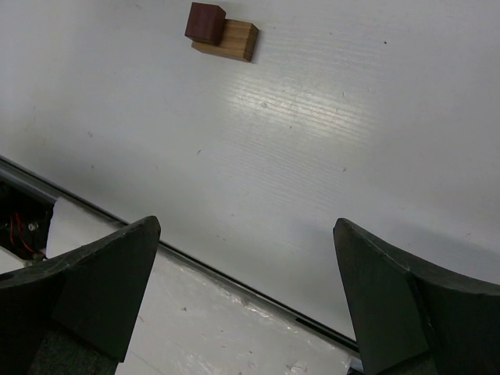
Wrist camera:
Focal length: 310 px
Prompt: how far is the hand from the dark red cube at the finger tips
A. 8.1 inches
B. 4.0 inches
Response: A. 8.1 inches

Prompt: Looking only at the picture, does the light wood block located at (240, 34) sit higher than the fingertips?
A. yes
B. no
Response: A. yes

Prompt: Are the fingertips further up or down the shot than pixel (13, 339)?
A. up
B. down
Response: A. up

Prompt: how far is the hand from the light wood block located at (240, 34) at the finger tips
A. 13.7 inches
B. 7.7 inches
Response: B. 7.7 inches

